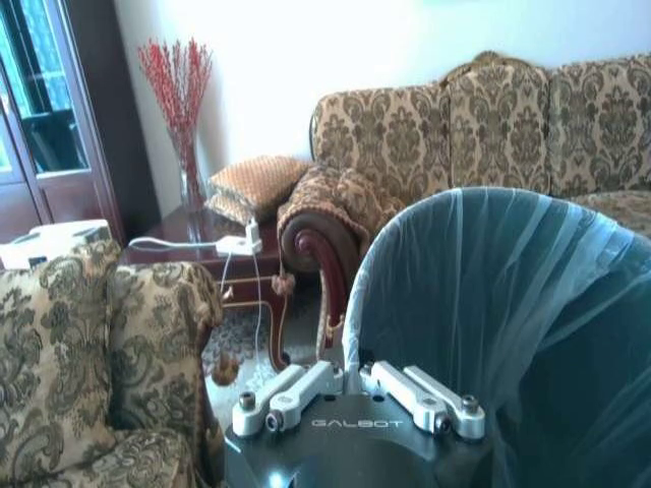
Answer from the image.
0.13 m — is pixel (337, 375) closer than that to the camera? no
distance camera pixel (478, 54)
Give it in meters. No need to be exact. 2.0 m
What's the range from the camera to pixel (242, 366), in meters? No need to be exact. 1.7 m
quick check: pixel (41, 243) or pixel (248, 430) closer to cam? pixel (248, 430)
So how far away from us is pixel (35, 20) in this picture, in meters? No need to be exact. 1.7 m
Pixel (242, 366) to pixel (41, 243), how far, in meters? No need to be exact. 1.1 m
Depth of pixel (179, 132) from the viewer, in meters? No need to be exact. 2.0 m
